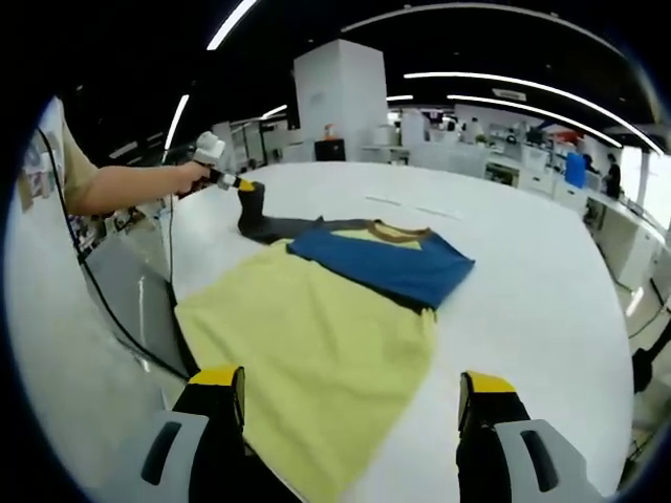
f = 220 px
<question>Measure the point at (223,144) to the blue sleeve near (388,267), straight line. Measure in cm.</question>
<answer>Straight line: 47.1 centimeters.</answer>
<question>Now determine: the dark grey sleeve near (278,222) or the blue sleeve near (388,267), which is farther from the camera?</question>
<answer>Looks like the dark grey sleeve.</answer>
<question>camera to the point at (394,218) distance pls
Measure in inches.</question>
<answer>Its depth is about 19.6 inches.</answer>
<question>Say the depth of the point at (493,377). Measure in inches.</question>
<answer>Depth: 3.2 inches.</answer>
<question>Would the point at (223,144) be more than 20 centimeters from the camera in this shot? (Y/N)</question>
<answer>Y</answer>
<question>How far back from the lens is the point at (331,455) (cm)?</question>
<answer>Somewhere near 12.7 centimeters.</answer>
